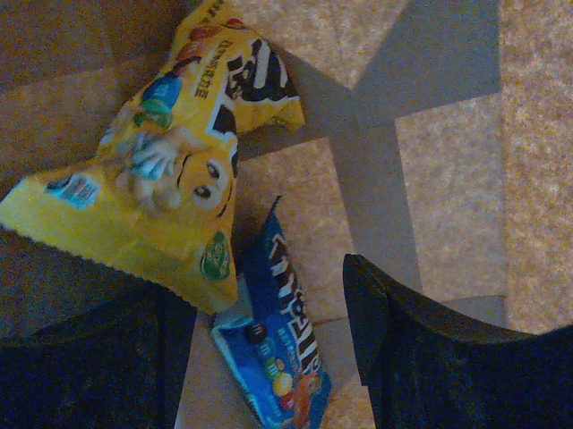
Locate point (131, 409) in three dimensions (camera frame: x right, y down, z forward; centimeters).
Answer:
(-3.6, 4.4, 7.9)

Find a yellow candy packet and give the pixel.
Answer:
(157, 183)

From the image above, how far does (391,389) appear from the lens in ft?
0.280

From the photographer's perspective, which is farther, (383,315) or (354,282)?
(354,282)

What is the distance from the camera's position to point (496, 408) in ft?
0.163

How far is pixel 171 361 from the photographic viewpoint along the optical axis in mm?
106

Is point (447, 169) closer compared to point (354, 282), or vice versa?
point (354, 282)

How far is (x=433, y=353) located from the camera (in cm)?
6.2

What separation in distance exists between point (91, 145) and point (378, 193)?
0.398 ft

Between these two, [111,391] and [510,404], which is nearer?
[510,404]

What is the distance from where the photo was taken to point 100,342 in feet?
0.216

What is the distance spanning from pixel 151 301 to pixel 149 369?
0.017 m

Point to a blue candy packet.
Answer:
(277, 349)

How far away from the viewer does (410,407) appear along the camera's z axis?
0.075 m

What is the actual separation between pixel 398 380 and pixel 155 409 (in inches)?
2.50

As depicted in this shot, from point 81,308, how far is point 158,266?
4.4 centimetres

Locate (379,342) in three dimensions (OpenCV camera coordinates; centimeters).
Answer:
(2.5, 3.5, 9.6)

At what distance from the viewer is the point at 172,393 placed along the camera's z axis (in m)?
0.107

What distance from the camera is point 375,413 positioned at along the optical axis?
0.331ft
